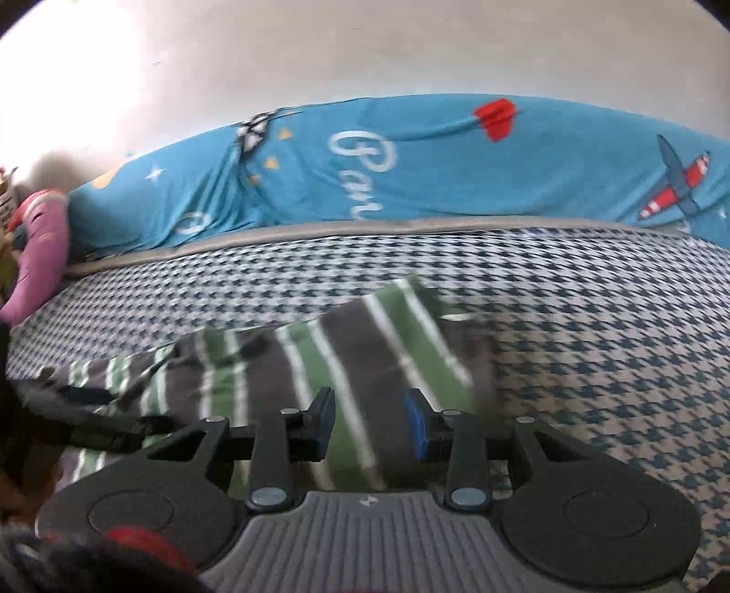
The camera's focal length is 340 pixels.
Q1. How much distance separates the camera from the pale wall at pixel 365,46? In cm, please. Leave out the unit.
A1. 38.5

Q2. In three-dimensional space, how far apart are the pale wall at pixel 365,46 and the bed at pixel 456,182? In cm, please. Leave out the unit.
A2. 25.6

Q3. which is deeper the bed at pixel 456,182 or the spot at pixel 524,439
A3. bed at pixel 456,182

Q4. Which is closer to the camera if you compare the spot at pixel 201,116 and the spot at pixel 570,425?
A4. spot at pixel 570,425

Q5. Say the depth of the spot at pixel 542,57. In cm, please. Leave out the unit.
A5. 35.1

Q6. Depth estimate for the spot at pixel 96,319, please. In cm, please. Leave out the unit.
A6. 37.2

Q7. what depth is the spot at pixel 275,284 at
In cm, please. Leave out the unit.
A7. 35.5

